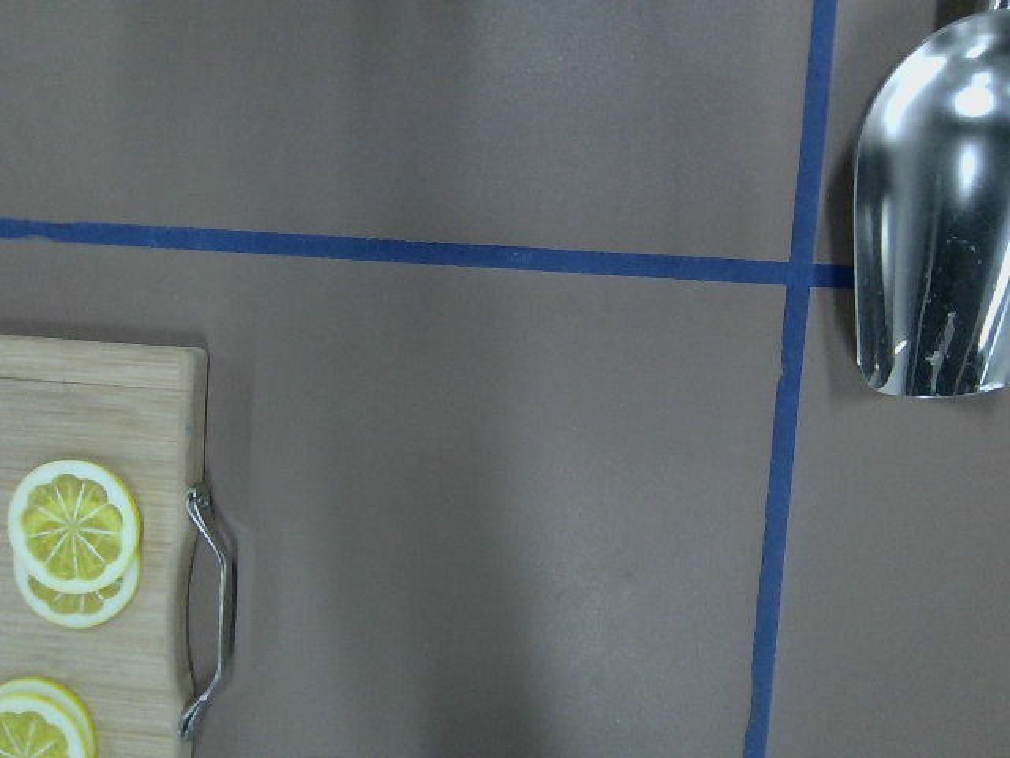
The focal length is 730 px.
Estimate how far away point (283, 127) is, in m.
0.327
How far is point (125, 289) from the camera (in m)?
0.335
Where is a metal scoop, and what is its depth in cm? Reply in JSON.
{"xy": [933, 206], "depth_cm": 29.3}
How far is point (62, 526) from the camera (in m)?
0.320
